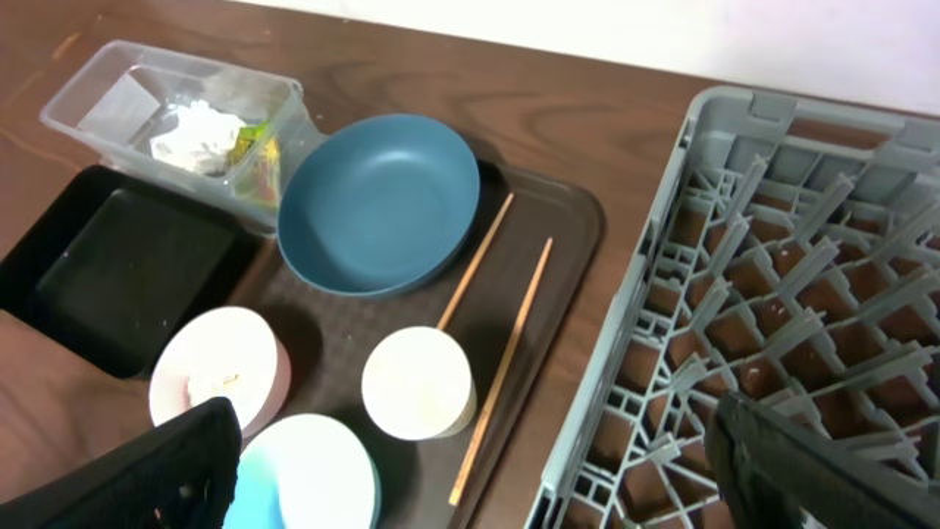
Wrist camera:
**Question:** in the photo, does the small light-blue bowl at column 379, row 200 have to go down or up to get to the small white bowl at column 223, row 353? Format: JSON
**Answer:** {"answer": "down"}

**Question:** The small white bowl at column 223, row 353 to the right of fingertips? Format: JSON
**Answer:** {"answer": false}

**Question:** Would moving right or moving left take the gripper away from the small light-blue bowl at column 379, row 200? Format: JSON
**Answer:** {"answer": "right"}

